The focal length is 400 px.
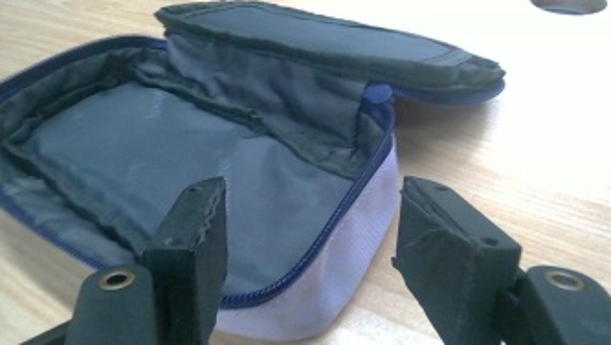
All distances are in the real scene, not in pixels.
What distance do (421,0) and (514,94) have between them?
5.36 inches

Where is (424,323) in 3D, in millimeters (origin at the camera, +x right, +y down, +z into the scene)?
(44, 56, 148)

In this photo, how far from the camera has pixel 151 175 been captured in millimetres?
202

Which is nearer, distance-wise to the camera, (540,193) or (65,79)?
(540,193)

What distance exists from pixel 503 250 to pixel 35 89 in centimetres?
25.3

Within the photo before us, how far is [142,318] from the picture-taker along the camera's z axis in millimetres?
56

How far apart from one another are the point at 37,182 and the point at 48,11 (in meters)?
0.29

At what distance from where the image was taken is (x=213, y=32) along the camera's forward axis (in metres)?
0.24

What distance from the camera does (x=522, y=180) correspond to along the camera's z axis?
192mm

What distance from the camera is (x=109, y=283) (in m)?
0.07

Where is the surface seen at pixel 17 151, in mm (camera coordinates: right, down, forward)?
(-157, -12, 207)

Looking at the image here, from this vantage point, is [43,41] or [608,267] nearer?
[608,267]

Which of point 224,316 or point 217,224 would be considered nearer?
point 217,224

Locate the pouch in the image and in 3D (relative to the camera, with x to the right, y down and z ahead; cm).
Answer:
(323,241), at (0.5, 2.1, 12.5)

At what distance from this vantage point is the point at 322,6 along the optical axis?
0.34 metres

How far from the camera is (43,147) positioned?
0.21m

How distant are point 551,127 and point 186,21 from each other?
0.22 meters

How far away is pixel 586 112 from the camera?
0.22 m
